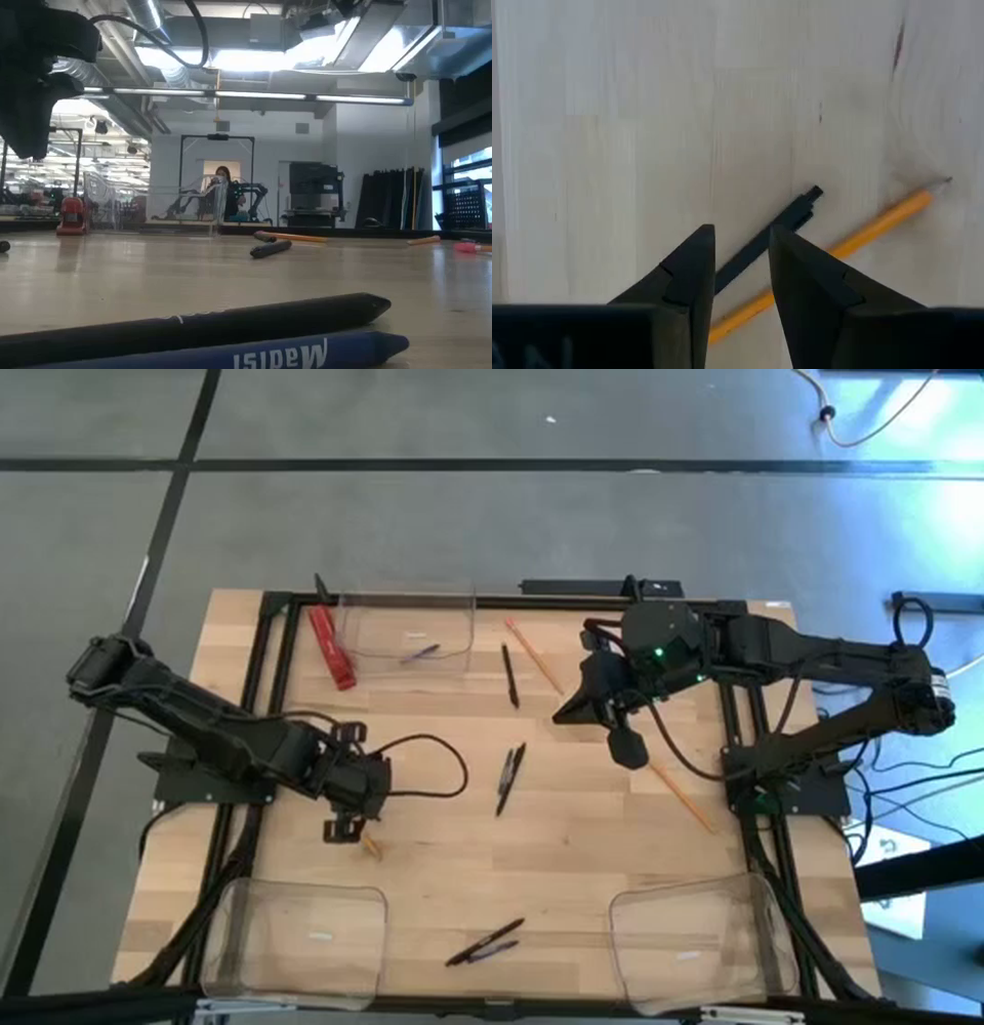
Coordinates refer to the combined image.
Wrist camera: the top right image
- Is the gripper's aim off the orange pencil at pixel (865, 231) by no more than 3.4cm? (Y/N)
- N.
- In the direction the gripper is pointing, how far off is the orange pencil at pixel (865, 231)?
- Around 6.7cm.
